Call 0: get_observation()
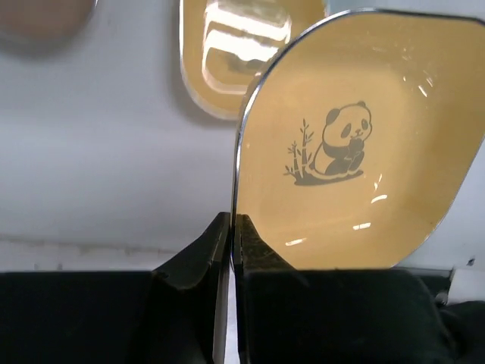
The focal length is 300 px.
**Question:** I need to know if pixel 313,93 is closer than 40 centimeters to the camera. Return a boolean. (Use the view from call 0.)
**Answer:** true

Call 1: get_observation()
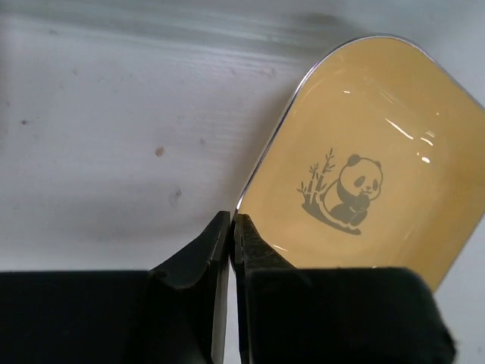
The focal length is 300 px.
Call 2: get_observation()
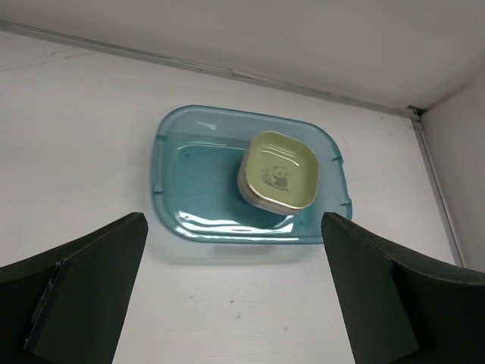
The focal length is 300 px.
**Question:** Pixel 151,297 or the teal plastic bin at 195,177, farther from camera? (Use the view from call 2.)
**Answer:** the teal plastic bin at 195,177

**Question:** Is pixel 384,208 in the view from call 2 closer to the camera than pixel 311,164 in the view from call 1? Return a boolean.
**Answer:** false

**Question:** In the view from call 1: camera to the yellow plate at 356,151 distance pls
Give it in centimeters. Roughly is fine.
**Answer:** about 17 centimeters

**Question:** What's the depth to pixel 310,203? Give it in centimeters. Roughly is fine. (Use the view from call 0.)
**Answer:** about 18 centimeters

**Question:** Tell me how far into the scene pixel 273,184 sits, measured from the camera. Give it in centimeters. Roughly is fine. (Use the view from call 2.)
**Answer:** about 57 centimeters

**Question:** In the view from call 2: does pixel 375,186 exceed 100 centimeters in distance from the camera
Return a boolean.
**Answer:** false

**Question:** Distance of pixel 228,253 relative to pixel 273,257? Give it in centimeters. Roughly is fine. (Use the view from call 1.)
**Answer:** about 4 centimeters

